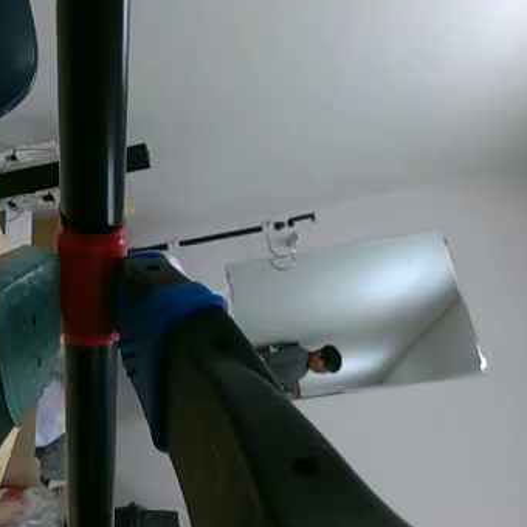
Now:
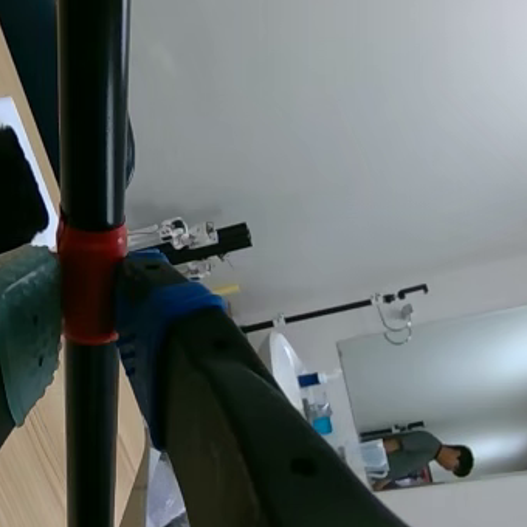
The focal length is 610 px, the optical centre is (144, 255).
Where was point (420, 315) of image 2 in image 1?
[304, 243]
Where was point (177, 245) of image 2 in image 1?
hidden
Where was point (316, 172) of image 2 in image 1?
[217, 95]
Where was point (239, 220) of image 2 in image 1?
[138, 141]
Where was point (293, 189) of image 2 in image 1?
[193, 111]
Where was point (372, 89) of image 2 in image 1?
[279, 13]
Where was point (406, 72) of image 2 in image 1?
out of view
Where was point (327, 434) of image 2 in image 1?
hidden
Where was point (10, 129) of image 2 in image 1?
out of view
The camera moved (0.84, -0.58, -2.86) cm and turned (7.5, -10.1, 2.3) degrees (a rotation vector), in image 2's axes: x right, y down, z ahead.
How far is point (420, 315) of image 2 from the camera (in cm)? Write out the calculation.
Match in image 1: (304, 243)
Lens distortion: small
Corrected for the turn = (304, 243) rotated by (-7.5, 10.1, -2.3) degrees = (428, 316)
Shift in x = 428 − 420 = 8 px, too small to triangulate
Estimated depth ≈ 254.8 cm
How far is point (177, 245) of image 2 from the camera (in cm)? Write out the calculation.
Match in image 1: hidden, so can't triangulate
Estimated depth ≈ 201.0 cm
